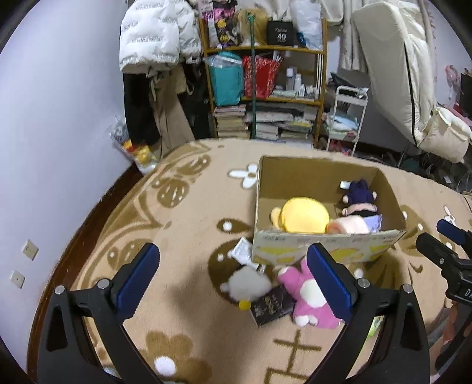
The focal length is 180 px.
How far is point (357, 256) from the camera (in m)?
0.232
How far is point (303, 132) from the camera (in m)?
1.080
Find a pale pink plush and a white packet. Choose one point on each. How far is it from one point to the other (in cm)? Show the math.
Pale pink plush: at (348, 226), depth ≈ 22.0 cm
White packet: at (240, 251), depth ≈ 29.0 cm
Difference in the image plane ≈ 16.0 cm
Depth difference = 29.0 − 22.0 = 7.0 cm
Distance = √(difference in the image plane² + depth difference²) = √(16.0² + 7.0²) = 17.5 cm
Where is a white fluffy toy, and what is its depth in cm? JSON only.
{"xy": [251, 285], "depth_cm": 22.4}
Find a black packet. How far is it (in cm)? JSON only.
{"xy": [271, 304], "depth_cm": 21.5}
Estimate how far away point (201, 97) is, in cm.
106.6
